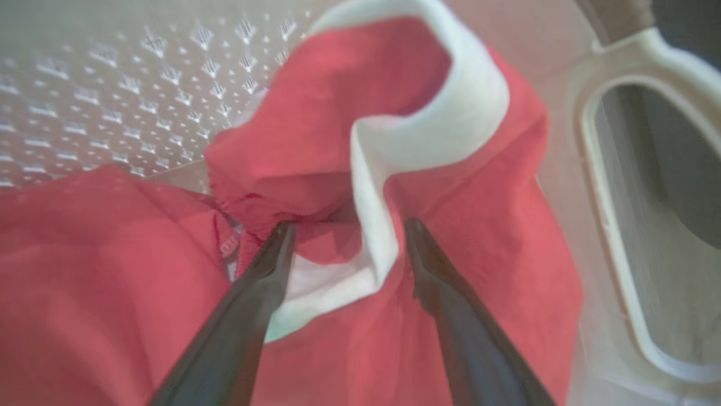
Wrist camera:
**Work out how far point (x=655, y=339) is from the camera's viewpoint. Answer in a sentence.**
Measured from the camera, point (x=655, y=339) is 14.4 in away.

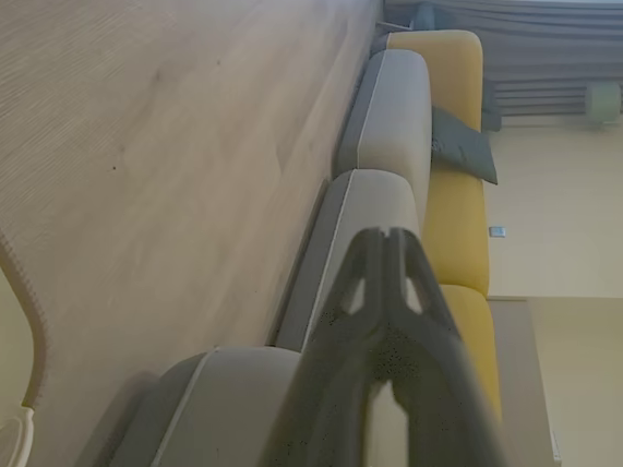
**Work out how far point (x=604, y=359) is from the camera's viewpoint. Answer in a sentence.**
Measured from the camera, point (x=604, y=359) is 104.7 in away.

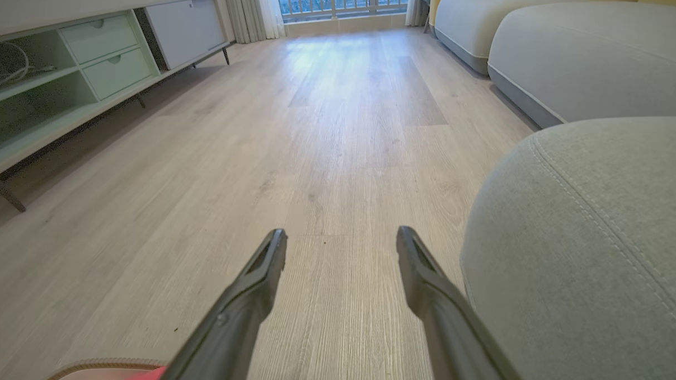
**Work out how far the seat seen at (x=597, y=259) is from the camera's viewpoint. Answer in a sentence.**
Measured from the camera, the seat seen at (x=597, y=259) is 8.0 in away.

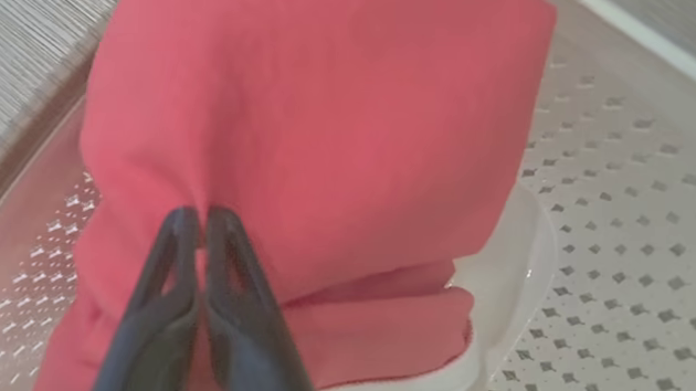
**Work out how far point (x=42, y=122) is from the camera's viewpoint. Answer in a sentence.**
Measured from the camera, point (x=42, y=122) is 6.1 in away.

